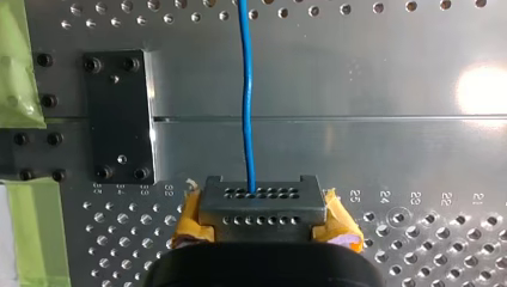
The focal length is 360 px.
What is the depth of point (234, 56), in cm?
25.0
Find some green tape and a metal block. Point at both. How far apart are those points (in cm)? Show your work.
Green tape: pixel (34, 195), depth ≈ 29.8 cm
Metal block: pixel (115, 74), depth ≈ 26.2 cm
Difference in the image plane ≈ 12.2 cm
Depth difference = 29.8 − 26.2 = 3.6 cm
Distance = √(difference in the image plane² + depth difference²) = √(12.2² + 3.6²) = 12.7 cm
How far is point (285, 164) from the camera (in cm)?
25.9
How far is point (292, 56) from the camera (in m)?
0.24
